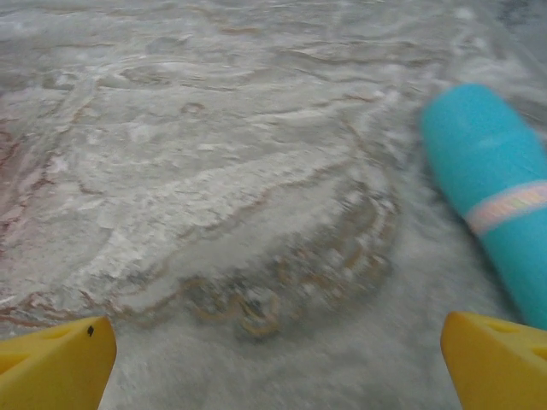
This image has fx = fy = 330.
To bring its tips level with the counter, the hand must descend 2 inches.
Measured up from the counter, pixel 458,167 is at 1 inch.
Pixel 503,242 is 1 inch above the counter.
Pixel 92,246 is 0 inches above the counter.
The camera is 6 inches above the counter.
